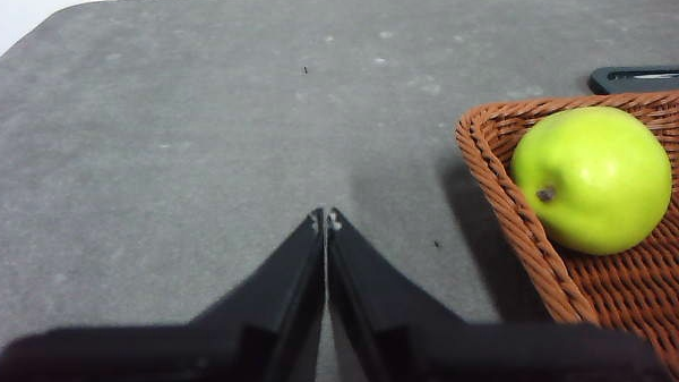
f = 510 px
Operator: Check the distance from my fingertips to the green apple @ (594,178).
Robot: approximately 16.3 cm
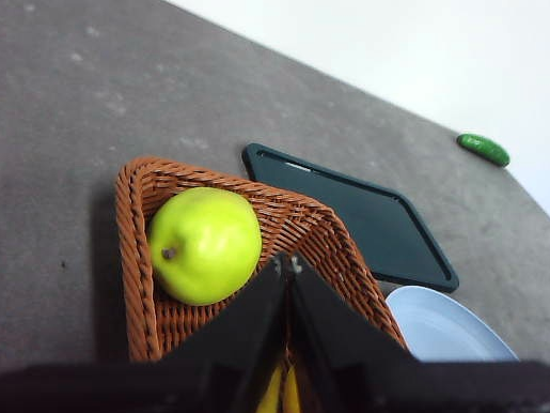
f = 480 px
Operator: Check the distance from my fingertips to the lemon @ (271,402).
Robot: approximately 2.8 cm
